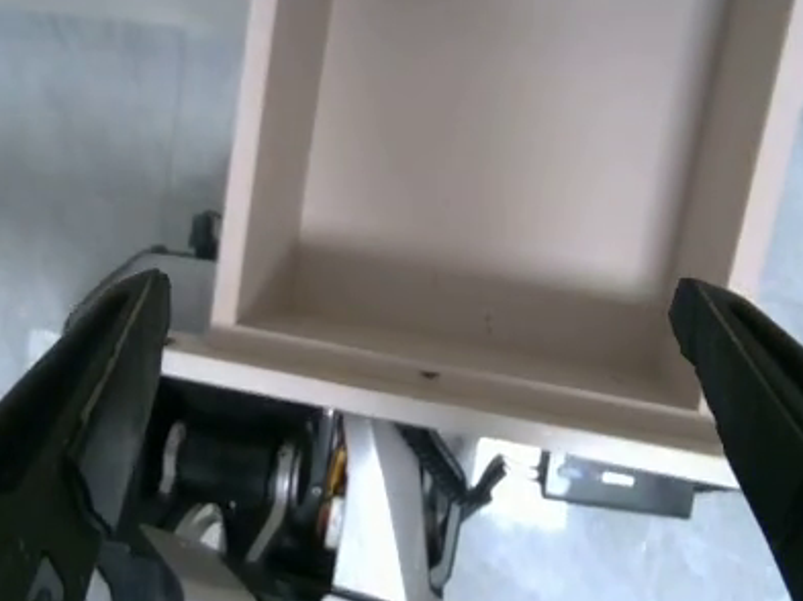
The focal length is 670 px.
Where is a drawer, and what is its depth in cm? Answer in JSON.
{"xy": [524, 105], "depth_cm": 55.9}
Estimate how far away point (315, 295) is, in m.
0.599
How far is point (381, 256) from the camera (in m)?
0.589
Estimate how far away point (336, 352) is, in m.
0.466
